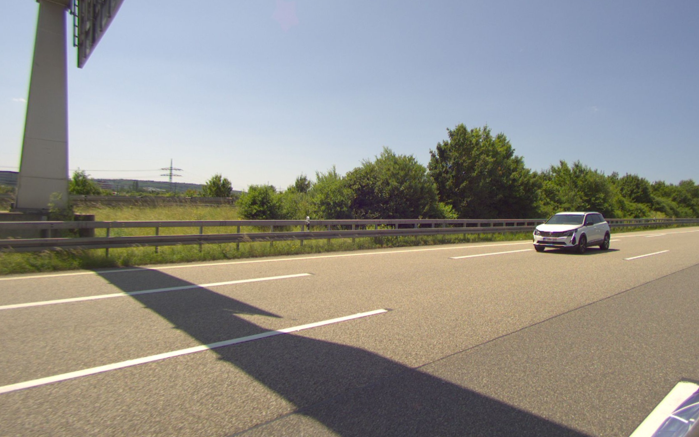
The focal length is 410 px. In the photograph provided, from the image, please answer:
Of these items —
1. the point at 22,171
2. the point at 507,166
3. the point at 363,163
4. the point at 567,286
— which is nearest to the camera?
the point at 567,286

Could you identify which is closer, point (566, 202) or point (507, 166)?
point (507, 166)

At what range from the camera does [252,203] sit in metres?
18.6

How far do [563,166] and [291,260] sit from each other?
41223 millimetres

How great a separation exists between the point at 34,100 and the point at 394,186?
15.2 meters

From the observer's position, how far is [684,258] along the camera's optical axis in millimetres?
14154

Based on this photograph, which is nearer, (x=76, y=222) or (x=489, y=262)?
(x=76, y=222)

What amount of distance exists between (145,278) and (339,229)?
12031 mm

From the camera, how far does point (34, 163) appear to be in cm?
1220

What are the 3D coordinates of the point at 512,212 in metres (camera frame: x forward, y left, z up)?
(31.93, -12.59, 0.44)

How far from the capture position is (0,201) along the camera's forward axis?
1422cm

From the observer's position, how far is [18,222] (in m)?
11.8

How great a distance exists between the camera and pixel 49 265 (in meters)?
10.5

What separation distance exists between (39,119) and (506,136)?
104 feet

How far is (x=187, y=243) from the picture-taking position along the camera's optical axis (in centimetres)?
1296

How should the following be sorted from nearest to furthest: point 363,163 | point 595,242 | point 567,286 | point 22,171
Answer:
point 567,286, point 22,171, point 595,242, point 363,163

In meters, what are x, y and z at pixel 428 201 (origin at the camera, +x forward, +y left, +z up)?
(24.52, -4.72, 0.98)

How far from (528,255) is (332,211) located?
30.3 ft

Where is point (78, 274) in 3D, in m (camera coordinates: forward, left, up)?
(9.92, 6.46, -1.29)

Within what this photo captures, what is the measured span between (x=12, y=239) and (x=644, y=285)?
1472 centimetres

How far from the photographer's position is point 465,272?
1061 cm

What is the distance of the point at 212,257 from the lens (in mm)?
13079

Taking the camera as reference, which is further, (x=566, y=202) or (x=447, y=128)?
(x=566, y=202)
